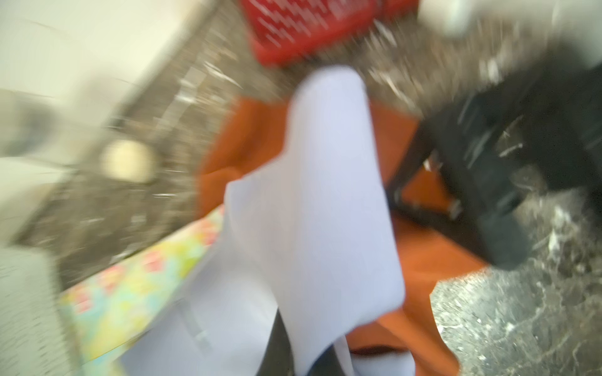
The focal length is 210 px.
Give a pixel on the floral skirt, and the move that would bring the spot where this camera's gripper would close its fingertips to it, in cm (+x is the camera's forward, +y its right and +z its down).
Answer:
(129,293), offset (23.4, -26.4, 10.5)

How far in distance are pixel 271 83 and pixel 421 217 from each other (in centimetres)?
29.2

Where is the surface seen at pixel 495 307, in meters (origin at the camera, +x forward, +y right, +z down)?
(0.224, 0.211, 0.121)

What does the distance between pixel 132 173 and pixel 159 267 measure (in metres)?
0.146

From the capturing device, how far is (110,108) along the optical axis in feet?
1.383

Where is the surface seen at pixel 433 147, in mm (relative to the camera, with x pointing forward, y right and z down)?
(89, 57, -16)

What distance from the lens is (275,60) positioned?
0.314 meters

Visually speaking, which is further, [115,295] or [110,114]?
[110,114]

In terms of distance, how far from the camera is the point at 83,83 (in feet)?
1.220

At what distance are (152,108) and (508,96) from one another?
1.533 feet

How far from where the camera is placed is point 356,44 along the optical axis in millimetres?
308

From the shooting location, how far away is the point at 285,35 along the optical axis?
284mm

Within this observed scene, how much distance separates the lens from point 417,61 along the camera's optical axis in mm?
284

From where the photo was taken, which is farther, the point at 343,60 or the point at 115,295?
the point at 115,295

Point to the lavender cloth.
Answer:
[325,195]

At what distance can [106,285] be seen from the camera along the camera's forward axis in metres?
0.342

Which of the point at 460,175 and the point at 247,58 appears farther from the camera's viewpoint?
the point at 247,58

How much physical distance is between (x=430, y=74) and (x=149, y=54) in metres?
0.496

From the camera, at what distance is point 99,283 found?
0.346m
